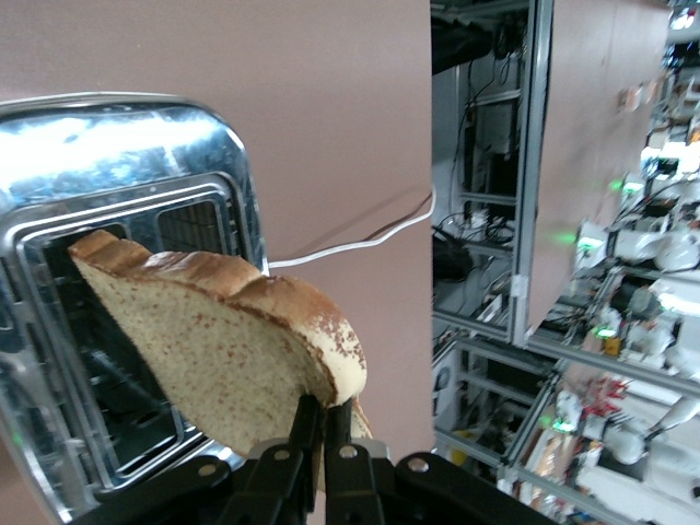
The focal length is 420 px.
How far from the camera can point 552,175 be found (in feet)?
4.53

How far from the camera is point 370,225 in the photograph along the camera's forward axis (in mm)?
657

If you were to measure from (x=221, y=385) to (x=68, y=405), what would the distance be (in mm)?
89

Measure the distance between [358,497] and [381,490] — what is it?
0.02 metres

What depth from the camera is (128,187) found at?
19.9 cm

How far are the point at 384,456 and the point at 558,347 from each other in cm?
169.6

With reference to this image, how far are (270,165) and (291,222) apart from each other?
0.251 ft

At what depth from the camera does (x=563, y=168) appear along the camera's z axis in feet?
4.81

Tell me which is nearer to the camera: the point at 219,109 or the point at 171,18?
the point at 171,18

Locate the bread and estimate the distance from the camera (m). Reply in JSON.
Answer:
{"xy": [224, 334], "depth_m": 0.156}

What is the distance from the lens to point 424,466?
10.7cm

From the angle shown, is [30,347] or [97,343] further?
[97,343]

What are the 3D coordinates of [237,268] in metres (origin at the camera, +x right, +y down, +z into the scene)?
(-0.043, 0.002, 0.159)

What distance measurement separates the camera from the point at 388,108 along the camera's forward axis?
638 millimetres

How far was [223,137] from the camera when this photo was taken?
236 mm

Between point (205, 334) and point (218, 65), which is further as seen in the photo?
point (218, 65)

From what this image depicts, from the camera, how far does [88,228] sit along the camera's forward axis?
0.19 metres

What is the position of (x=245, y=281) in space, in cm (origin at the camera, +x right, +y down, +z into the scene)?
(-3.9, 0.6, 15.4)
